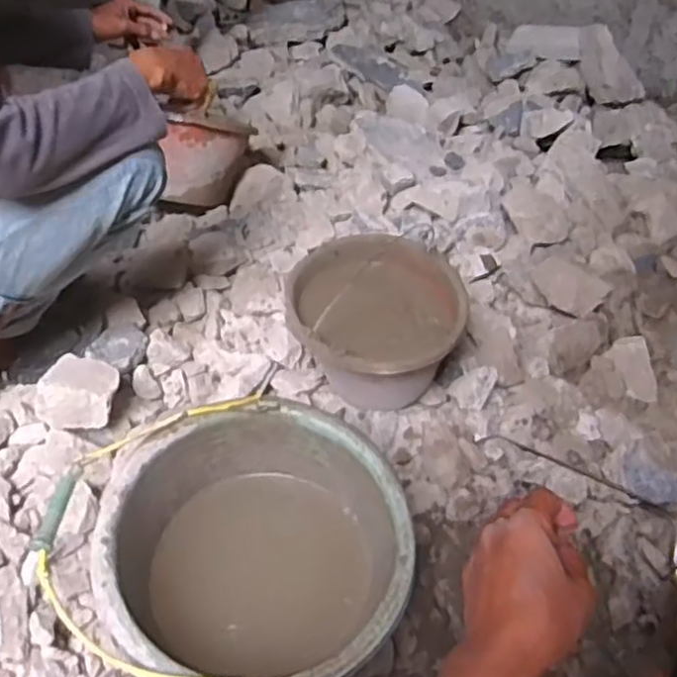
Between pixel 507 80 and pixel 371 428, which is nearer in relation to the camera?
pixel 371 428

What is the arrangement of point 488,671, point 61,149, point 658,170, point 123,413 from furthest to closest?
point 658,170, point 123,413, point 61,149, point 488,671

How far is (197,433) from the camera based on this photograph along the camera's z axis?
72.5 cm

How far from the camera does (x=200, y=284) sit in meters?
1.23

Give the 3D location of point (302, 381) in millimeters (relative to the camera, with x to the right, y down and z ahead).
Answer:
(-51, 61, 1034)

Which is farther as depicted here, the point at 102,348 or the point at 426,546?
the point at 102,348

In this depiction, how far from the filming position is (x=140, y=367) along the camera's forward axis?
3.461ft

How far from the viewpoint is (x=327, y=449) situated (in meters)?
0.74

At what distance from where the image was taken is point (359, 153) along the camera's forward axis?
1481mm

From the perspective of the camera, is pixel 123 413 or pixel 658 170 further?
pixel 658 170

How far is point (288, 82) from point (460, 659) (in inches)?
62.68

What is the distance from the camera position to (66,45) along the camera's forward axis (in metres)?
1.16

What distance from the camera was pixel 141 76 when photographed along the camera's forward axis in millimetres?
854

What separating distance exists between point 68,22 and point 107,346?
0.54 metres

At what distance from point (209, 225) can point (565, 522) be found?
97.6 cm

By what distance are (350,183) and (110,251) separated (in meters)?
0.49

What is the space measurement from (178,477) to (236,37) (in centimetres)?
156.7

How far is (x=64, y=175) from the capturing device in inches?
30.86

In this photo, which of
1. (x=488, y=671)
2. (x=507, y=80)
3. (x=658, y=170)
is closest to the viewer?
(x=488, y=671)

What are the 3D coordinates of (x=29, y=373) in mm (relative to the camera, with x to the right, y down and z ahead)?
(-440, 48, 1028)

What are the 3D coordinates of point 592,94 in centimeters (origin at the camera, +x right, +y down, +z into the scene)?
(71.0, -68.3, 188.7)

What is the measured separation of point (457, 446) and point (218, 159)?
715 mm

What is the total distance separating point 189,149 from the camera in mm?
1266
